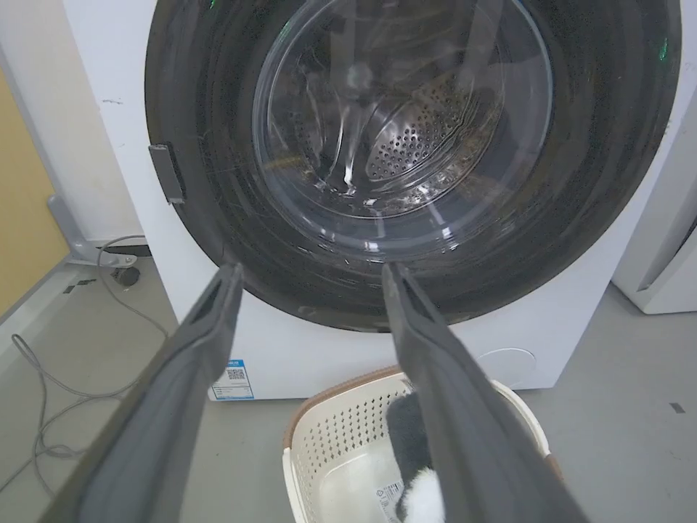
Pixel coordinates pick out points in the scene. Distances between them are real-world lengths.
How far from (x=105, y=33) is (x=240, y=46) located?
0.412 feet

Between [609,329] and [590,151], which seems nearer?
[590,151]

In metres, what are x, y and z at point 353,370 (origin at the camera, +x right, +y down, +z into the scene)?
(0.006, 0.176, 0.574)

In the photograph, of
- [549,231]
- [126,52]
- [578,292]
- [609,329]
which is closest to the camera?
[126,52]

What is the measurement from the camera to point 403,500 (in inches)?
16.66

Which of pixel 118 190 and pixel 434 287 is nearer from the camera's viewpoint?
pixel 434 287

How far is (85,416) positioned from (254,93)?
678mm

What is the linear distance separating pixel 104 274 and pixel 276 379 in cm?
74.1

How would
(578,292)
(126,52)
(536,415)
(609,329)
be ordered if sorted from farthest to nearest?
1. (609,329)
2. (536,415)
3. (578,292)
4. (126,52)

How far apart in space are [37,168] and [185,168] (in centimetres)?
79.7

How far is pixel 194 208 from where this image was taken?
36.4cm

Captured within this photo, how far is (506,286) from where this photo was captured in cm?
44.0

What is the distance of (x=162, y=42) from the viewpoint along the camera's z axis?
0.906 ft

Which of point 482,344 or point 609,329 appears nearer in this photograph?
point 482,344

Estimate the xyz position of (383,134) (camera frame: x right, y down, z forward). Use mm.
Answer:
(40, -148, 413)

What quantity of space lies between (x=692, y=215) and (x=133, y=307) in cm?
122.6

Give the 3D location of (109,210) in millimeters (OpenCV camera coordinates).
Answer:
(-683, -145, 949)

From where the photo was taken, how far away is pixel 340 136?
40.6cm

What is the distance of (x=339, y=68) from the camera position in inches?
14.06

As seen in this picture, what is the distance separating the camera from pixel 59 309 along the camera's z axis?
0.876 m

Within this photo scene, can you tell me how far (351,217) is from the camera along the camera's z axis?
45.8cm

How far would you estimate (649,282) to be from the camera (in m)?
0.784

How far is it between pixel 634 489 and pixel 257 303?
609mm
